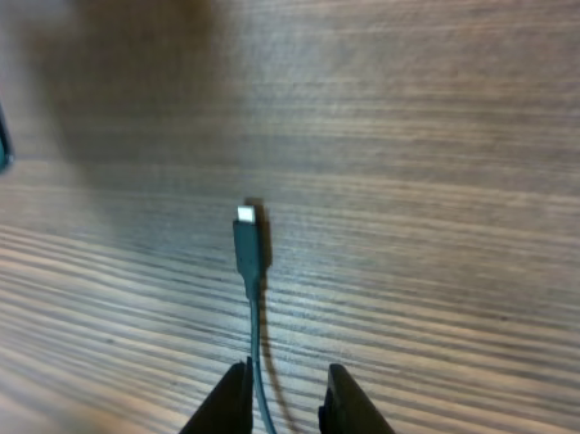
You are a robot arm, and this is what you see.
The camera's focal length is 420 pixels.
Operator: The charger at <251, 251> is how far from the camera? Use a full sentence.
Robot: Measured from the camera, the charger at <251, 251> is 17.0 centimeters away.
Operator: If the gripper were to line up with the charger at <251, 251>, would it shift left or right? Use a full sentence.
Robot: To grasp the charger at <251, 251>, the jaws have to slide left.
